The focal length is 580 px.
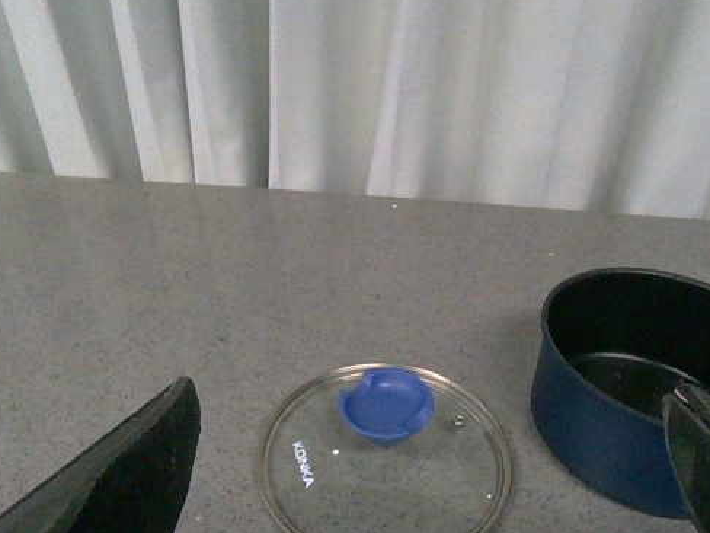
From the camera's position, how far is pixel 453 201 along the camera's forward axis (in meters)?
0.756

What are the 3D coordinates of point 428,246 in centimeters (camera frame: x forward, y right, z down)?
(64.6, 8.2, -2.2)

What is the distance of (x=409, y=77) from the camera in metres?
0.661

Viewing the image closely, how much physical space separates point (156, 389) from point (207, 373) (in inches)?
1.57

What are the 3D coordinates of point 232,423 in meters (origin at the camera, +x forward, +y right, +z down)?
(0.419, -0.089, 0.113)

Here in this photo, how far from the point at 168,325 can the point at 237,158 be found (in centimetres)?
29.7

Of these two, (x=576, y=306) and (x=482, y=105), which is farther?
(x=482, y=105)

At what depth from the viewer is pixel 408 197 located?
0.759 meters

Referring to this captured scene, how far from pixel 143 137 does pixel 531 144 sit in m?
0.478

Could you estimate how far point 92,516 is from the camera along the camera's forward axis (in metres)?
0.069

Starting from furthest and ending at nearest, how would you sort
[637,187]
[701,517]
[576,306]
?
[637,187] → [576,306] → [701,517]

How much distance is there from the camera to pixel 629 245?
65.1 centimetres

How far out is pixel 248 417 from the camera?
0.424 meters

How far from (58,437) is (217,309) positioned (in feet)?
0.577

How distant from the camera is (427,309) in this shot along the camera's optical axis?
0.543 m

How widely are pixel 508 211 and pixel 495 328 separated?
25.3cm

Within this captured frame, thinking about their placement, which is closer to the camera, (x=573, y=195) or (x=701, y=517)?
(x=701, y=517)

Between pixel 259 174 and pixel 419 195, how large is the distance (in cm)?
21.3

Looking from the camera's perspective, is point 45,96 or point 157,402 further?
point 45,96

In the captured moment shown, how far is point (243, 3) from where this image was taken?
0.659 m

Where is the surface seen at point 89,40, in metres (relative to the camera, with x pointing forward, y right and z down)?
(0.713, -0.321, -0.274)

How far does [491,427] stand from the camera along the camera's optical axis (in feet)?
1.349

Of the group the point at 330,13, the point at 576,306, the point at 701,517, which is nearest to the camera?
the point at 701,517
